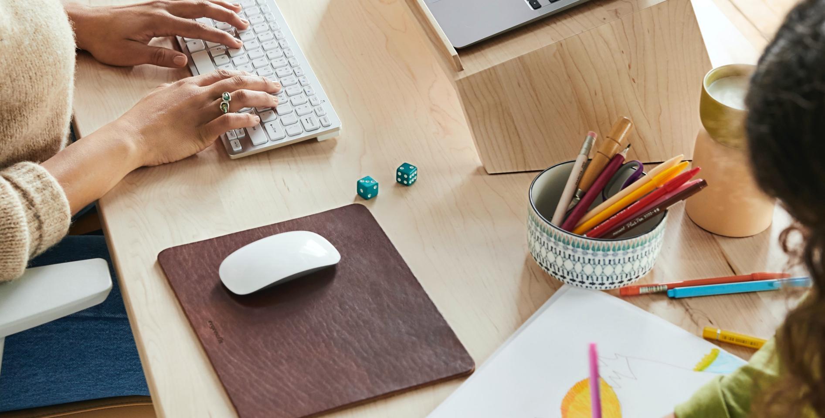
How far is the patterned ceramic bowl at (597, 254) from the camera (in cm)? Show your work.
Edge pixels: (528, 192), (656, 262)
Physical size parallel to the image plane ≈ 14.1 cm
Size in the image = √((656 − 528)² + (262 − 192)²) = 146 px
Focal length ≈ 1530 px
Distance from the camera = focal length × physical size / size in the image = 1530 × 14.1 / 146 = 147.8 cm
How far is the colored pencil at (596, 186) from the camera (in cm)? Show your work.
Edge pixels: (630, 144), (564, 230)
Physical size parallel to the image plane ≈ 10.5 cm
Size in the image = √((630 − 564)² + (230 − 144)²) = 108 px
Distance from the camera = focal length × physical size / size in the image = 1530 × 10.5 / 108 = 148.8 cm
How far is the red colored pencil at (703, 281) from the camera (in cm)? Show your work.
Edge pixels: (618, 292), (786, 273)
Physical size parallel to the image plane ≈ 16.5 cm
Size in the image = √((786 − 618)² + (292 − 273)²) = 169 px
Distance from the camera = focal length × physical size / size in the image = 1530 × 16.5 / 169 = 149.4 cm
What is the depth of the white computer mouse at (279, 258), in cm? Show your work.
Edge pixels: (220, 281), (331, 243)
Physical size parallel to the image plane ≈ 11.3 cm
Size in the image = √((331 − 220)² + (281 − 243)²) = 117 px
Distance from the camera = focal length × physical size / size in the image = 1530 × 11.3 / 117 = 147.8 cm
